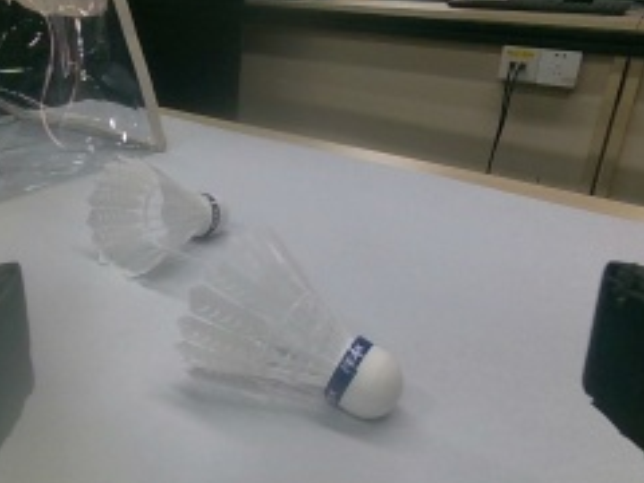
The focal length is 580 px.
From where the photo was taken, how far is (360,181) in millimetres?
463

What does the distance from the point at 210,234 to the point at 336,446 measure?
182 millimetres

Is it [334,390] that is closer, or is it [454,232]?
[334,390]

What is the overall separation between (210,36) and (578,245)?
106.9 cm

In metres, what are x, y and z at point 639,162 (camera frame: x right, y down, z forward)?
(0.637, -0.160, 1.257)

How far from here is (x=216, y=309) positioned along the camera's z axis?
225mm

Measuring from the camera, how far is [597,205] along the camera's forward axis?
510 mm

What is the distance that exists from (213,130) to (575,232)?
1.133 ft

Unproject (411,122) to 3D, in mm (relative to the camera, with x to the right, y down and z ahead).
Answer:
(212, -287, 1438)

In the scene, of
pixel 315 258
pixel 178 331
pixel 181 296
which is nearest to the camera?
pixel 178 331

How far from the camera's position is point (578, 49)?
1.237m

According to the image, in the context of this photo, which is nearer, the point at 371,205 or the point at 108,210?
the point at 108,210

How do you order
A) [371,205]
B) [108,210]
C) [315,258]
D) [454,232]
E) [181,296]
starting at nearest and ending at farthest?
[181,296]
[108,210]
[315,258]
[454,232]
[371,205]

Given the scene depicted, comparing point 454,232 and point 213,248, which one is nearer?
point 213,248

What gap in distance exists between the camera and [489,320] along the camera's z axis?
0.288 m

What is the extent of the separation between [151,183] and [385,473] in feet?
0.647

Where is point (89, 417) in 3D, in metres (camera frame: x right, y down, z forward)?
(-0.085, 0.064, 0.203)

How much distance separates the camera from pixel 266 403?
0.220 meters

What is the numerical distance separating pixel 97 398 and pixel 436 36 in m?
1.295

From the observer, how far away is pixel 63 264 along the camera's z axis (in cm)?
30.5

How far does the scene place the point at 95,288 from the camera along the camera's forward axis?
0.933 feet

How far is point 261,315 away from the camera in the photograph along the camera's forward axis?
0.223m

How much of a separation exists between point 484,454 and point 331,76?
1.380 metres
